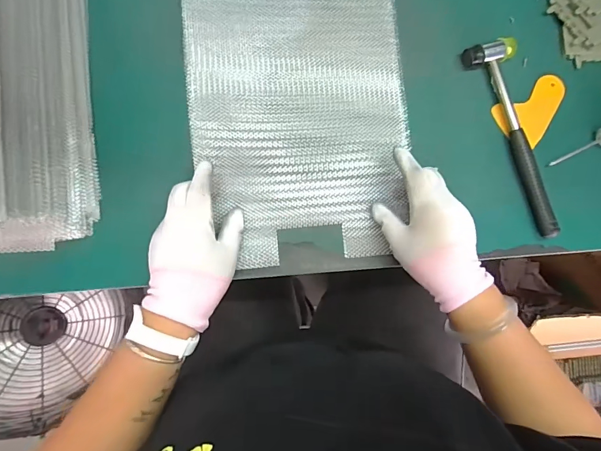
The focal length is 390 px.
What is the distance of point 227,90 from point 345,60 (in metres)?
0.145

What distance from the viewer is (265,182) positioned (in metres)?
0.454

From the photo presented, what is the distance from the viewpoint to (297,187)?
460 mm

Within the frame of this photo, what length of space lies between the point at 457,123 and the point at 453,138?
0.061 feet

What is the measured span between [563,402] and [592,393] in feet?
2.556

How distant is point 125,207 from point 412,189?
360 mm

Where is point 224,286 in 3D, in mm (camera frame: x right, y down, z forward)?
(-74, 61, 394)

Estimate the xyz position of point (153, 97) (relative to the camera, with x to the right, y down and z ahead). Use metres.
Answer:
(-0.184, -0.162, 0.509)

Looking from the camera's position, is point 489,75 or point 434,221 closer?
point 434,221

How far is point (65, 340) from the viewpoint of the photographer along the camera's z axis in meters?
0.881

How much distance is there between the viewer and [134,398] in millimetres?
369

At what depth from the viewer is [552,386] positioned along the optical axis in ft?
1.194

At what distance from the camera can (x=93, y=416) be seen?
36.0cm

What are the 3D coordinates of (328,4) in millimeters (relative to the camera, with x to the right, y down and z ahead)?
(34, -264, 466)

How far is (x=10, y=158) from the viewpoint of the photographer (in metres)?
0.331

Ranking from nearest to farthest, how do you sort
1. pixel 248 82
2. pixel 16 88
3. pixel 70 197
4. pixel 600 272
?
pixel 16 88 < pixel 70 197 < pixel 248 82 < pixel 600 272

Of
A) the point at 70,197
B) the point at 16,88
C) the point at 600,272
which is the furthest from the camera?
the point at 600,272

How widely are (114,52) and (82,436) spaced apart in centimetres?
40.6

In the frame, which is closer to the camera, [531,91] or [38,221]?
[38,221]

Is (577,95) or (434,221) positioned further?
(577,95)

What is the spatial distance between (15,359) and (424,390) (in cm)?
86.3

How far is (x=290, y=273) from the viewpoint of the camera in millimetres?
450

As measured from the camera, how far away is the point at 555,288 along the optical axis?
1.137 metres
